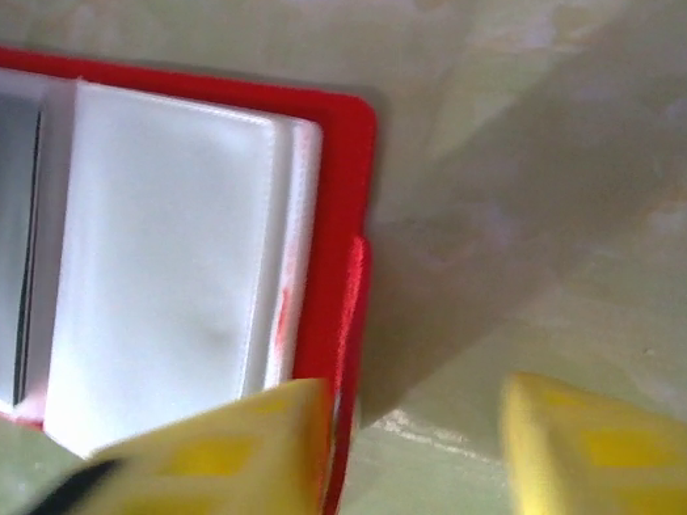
[request] If a hand at the photo's centre retreats from the grey VIP card at pixel x=11, y=115, does it go right or left?
[reply] right
[request] Which way does the card holder at pixel x=190, y=194 travel if it's shoved inward, toward the photo's middle, left or right?
[reply] right
